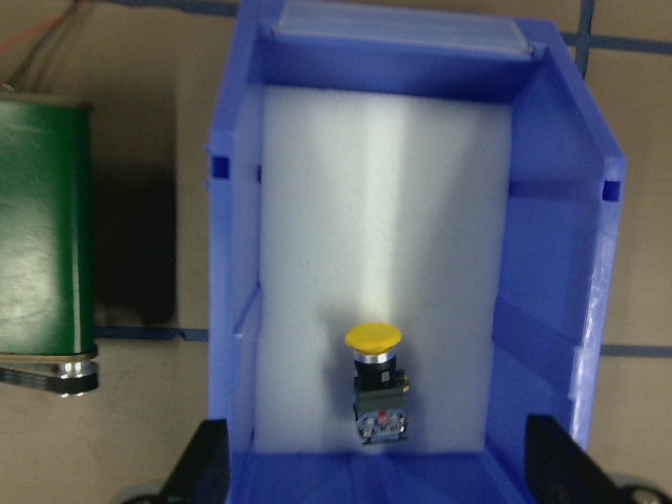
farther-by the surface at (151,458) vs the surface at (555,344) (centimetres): 10.8
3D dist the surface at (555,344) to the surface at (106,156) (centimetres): 33.0
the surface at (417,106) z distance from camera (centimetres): 33.7
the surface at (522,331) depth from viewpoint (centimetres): 32.3
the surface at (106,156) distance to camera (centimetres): 35.8
